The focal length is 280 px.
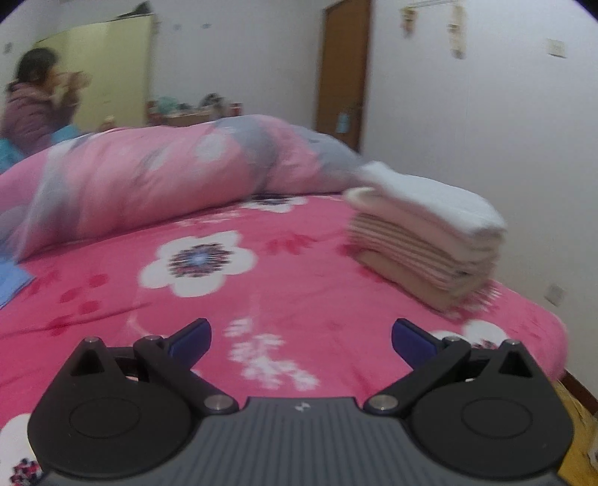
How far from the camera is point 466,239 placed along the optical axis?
0.351 meters

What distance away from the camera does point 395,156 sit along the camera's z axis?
1732mm

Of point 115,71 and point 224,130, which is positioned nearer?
point 224,130

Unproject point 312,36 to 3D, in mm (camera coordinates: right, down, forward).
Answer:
(97, -2193, 2134)

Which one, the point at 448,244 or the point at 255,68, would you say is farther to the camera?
the point at 255,68

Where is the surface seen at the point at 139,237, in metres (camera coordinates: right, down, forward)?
(-0.406, -0.049, 0.611)

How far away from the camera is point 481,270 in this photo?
463 mm

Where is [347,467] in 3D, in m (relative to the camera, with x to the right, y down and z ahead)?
(0.008, 0.039, 0.041)

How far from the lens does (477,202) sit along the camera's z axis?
0.418m

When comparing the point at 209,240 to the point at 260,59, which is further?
the point at 260,59

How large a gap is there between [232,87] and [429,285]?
248.5cm

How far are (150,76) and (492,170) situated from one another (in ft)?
8.200

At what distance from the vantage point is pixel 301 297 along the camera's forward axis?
1.556 feet

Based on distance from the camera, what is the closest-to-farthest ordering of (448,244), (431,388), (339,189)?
(431,388) → (448,244) → (339,189)

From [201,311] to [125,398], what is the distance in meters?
0.386

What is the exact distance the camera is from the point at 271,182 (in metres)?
0.891

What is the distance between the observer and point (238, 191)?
0.812 metres

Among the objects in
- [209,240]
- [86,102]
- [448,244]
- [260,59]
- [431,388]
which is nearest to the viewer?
[431,388]

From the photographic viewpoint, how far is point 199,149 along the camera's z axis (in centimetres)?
69.7

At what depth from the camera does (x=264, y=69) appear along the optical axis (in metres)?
2.168

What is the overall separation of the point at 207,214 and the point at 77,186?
38.2cm

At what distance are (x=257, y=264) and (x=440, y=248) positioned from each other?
349mm

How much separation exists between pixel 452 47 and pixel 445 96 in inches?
12.35
